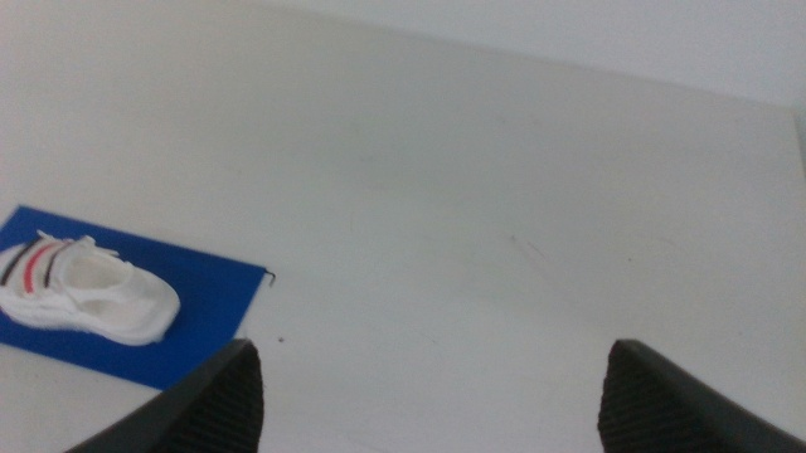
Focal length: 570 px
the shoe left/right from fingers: Left 208mm
